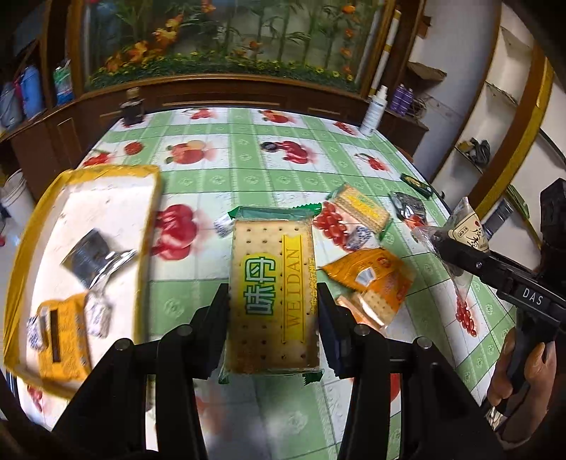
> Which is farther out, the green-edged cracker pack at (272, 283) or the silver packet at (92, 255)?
Looks like the silver packet.
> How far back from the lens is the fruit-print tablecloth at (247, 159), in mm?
Depth: 372 millimeters.
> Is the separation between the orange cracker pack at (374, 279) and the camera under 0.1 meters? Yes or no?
No.
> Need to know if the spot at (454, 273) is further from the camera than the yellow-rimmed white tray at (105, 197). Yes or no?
No.
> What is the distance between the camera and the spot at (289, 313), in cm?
10.2 centimeters.
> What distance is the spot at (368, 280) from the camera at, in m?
I'd estimate 0.213 meters.
